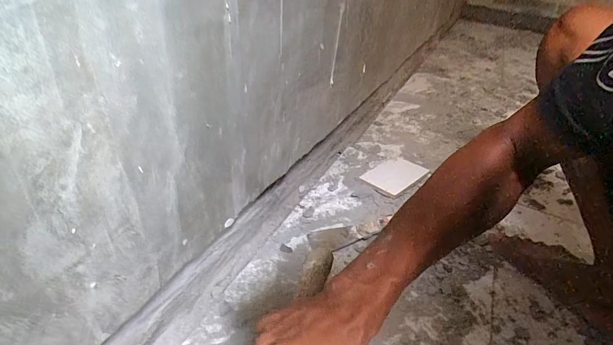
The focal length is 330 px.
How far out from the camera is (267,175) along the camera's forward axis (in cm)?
46.8

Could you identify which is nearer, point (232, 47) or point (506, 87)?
point (232, 47)

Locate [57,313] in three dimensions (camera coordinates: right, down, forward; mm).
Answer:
(-180, 102, 242)

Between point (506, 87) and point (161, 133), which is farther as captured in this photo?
point (506, 87)

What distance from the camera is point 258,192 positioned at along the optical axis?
1.518 feet

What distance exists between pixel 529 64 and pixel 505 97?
1.698ft

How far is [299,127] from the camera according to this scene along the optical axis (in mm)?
522

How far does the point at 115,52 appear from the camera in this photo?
0.21 meters

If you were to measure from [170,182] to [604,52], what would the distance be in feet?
1.19

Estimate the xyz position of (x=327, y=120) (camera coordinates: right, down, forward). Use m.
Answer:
(0.039, -0.097, 0.617)

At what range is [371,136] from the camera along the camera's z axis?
84.9cm

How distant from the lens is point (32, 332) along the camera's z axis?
0.752ft

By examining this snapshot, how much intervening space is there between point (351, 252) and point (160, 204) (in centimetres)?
32.3

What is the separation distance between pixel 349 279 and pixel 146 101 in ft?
0.70

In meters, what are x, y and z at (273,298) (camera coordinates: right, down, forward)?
(-0.044, 0.171, 0.456)

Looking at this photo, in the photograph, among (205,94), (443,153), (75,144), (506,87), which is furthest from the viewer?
(506,87)

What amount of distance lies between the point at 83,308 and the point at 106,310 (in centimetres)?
2.6

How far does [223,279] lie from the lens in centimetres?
47.1

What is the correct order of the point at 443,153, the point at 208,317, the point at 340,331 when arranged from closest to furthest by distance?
the point at 340,331, the point at 208,317, the point at 443,153

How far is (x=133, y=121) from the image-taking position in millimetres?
240

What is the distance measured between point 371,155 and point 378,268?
0.51m

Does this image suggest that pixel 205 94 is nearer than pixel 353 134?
Yes

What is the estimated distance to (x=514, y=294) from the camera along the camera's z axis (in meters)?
0.50
